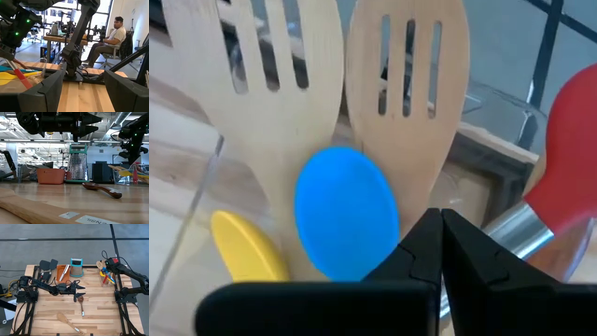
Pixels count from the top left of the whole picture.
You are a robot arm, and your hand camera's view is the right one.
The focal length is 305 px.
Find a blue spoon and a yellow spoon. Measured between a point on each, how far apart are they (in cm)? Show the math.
Blue spoon: at (345, 210), depth ≈ 13.3 cm
Yellow spoon: at (244, 245), depth ≈ 12.5 cm
Difference in the image plane ≈ 4.2 cm
Depth difference = 13.3 − 12.5 = 0.8 cm
Straight-line distance = √(difference in the image plane² + depth difference²) = √(4.2² + 0.8²) = 4.3 cm
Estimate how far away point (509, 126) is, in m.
0.288
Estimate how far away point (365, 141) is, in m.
0.140
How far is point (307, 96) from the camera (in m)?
0.135
